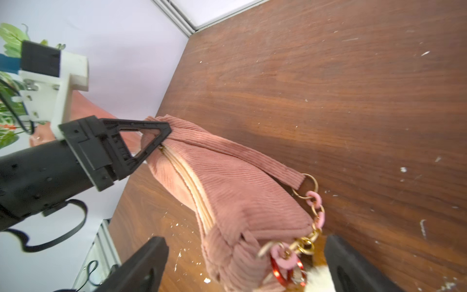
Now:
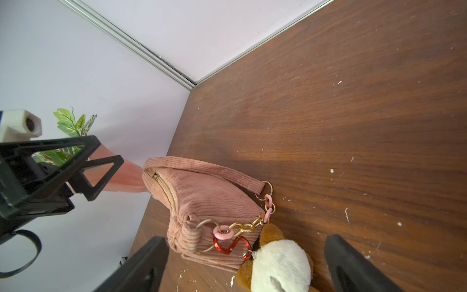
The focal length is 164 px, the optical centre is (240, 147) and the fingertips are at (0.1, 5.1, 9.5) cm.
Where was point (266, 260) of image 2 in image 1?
[329, 288]
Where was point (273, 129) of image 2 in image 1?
[314, 102]
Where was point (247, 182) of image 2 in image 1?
[280, 172]
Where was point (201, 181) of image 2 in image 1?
[223, 163]
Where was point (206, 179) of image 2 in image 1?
[227, 160]
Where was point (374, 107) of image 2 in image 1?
out of view
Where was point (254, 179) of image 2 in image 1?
[290, 169]
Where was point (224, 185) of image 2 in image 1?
[252, 171]
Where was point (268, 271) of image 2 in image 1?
out of view
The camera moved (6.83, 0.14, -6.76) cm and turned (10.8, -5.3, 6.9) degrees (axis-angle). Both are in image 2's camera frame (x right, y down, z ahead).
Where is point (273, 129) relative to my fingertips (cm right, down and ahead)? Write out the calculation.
Same point in image 1: (314, 102)
Lens distortion: small
With the camera's turn undone = (314, 102) rotated by (-10.8, 5.3, -6.9) degrees = (326, 123)
Shift in x = 326 - 273 = 53 px
Pixels from centre = 326 - 240 = 86 px
Depth = (focal length * move right - pixels from centre * move ahead) / shift = (164 * 6.83 - 86 * (-6.76)) / 53 = (1120.12 - (-581.36)) / 53 = 1701.48 / 53 = 32.1 cm
Right of the camera ~ 6.6 cm
Down from the camera ~ -3.3 cm
Offset = (right, down, depth) - fingertips = (6.6, -3.3, 32.1) - (0.1, 5.1, 9.5) = (6.5, -8.4, 22.6) cm
Is that point where the fingertips would close? no
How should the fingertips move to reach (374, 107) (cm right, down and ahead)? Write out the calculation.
Same point in image 1: out of view, so can't triangulate
Depth ~ 20.7 cm
Right of the camera ~ 17.0 cm
Down from the camera ~ -4.7 cm
Offset = (right, down, depth) - fingertips = (17.0, -4.7, 20.7) - (0.1, 5.1, 9.5) = (16.9, -9.8, 11.2) cm
Is that point where the fingertips would close? no
